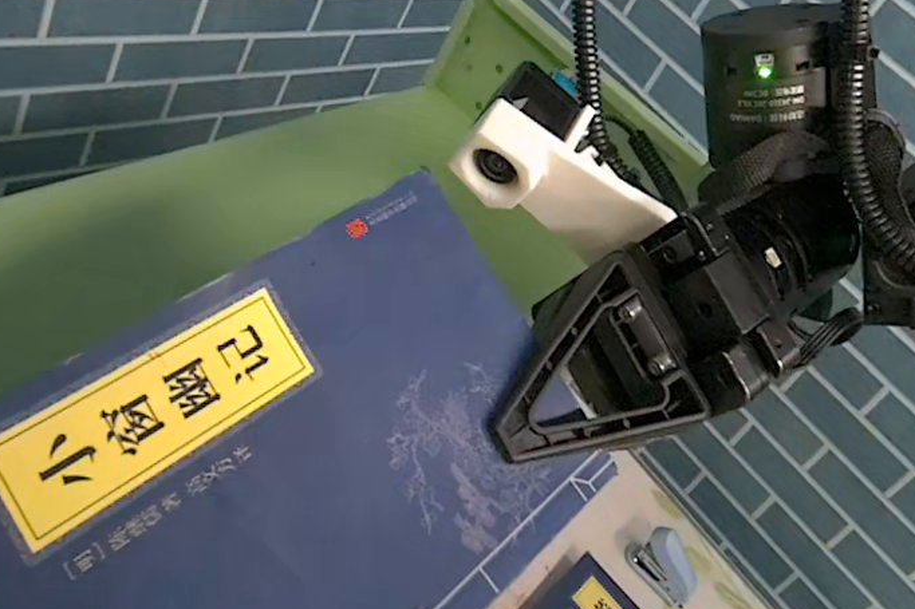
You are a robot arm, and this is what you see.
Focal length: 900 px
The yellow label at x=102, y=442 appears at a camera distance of 9.4 inches.
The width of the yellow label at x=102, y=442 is 1.1 inches.
